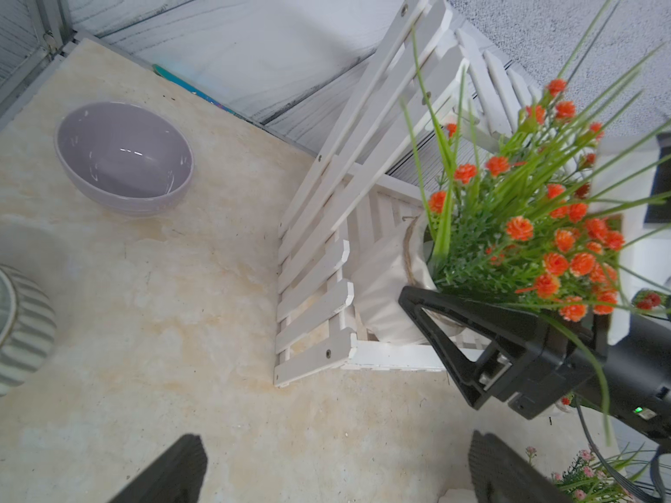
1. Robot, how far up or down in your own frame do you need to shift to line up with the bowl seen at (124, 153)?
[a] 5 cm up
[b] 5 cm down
a
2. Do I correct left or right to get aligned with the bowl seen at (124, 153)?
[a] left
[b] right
a
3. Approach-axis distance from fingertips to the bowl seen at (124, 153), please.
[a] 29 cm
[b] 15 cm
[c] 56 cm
a
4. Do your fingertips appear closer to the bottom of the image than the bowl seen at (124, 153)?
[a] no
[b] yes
b
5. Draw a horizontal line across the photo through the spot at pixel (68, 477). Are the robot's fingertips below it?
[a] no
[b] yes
a
